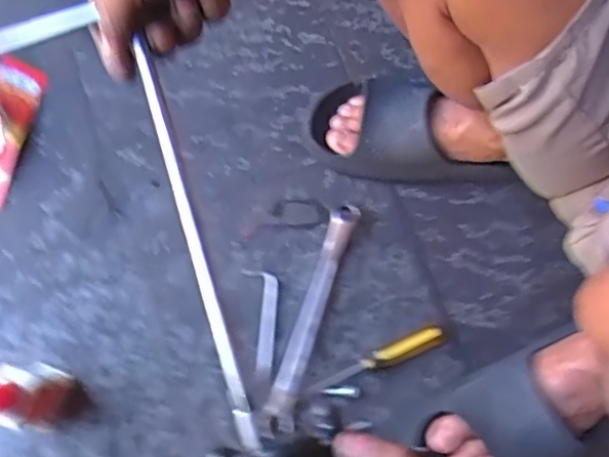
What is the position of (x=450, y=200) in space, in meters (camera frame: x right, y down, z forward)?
(0.166, -0.032, 0.695)

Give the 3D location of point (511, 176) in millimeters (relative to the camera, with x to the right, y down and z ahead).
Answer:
(235, -59, 696)

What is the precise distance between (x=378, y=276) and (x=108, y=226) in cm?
29.9

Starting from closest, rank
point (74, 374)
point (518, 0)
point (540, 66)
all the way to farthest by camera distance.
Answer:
1. point (518, 0)
2. point (540, 66)
3. point (74, 374)

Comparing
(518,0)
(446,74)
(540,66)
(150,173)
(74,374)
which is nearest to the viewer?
(518,0)

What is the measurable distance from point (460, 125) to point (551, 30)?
0.919 ft

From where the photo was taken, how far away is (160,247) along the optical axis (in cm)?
65.4

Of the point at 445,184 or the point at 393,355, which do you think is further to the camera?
the point at 445,184

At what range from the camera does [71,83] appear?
2.292 ft

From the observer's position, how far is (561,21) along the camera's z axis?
13.53 inches

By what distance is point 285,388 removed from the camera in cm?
60.7

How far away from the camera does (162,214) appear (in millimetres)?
662

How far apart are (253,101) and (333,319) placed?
26.9cm

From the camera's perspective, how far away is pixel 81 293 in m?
0.64

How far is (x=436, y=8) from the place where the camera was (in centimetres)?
35.8

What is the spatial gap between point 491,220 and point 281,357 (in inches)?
11.08

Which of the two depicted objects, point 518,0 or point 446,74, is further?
point 446,74

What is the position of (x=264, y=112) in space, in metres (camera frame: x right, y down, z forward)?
(-0.047, -0.136, 0.714)

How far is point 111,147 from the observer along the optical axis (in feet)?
2.26

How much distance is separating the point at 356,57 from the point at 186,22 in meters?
0.38

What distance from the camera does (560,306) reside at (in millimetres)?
658

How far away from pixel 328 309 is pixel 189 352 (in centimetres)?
15.1

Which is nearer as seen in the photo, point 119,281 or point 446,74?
point 446,74
